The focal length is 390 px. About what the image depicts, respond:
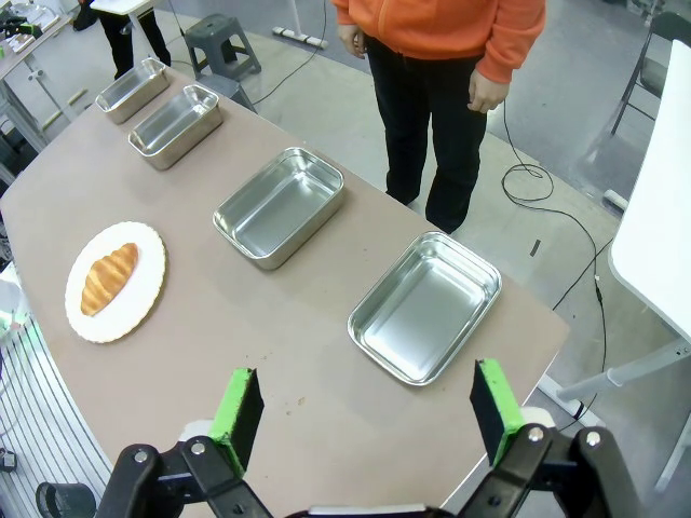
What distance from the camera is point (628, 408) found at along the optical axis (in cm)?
112.8

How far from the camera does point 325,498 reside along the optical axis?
1.373 ft

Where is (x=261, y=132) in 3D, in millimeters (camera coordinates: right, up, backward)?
(-159, 256, -700)

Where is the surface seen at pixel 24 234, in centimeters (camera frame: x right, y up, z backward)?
(-74.6, 7.5, -68.4)

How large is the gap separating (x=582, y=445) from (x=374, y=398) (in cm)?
40.2

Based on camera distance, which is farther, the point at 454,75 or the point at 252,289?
the point at 454,75

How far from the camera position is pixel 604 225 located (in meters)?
1.486

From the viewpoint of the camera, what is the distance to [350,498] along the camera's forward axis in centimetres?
41.6

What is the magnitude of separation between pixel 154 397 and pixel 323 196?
0.401 meters

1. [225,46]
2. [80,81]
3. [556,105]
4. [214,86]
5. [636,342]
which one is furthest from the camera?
[80,81]

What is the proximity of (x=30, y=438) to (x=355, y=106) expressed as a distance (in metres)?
1.989

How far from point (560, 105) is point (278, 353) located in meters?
2.118

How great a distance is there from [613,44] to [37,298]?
3.508 m

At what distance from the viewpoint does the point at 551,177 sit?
162.8 centimetres

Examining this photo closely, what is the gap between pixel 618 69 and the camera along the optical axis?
1965mm

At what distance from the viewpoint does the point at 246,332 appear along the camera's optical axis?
0.528 m

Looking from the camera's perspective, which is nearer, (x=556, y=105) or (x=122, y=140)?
(x=122, y=140)

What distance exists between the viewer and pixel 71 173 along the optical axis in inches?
29.28

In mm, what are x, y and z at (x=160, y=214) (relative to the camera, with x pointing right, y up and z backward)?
(-333, 95, -643)

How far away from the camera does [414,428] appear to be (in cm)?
44.6

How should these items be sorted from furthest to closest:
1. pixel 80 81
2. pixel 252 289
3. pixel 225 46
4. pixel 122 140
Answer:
pixel 80 81 → pixel 225 46 → pixel 122 140 → pixel 252 289

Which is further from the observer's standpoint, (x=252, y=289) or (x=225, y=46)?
(x=225, y=46)

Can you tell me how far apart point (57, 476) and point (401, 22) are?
116.4 cm
